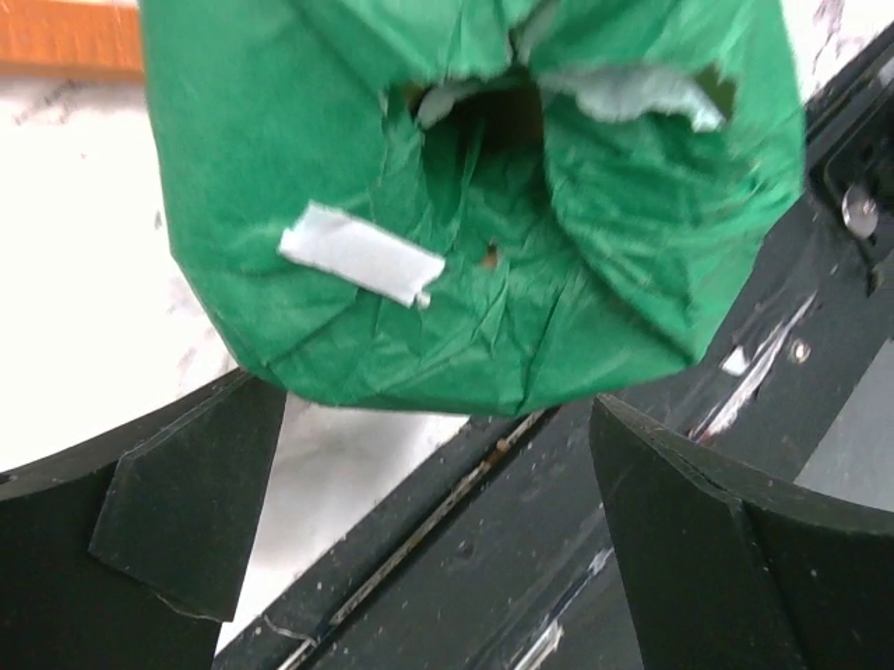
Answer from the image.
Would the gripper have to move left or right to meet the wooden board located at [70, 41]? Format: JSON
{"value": "left"}
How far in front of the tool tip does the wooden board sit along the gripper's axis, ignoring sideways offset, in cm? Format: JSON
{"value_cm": 7.9}
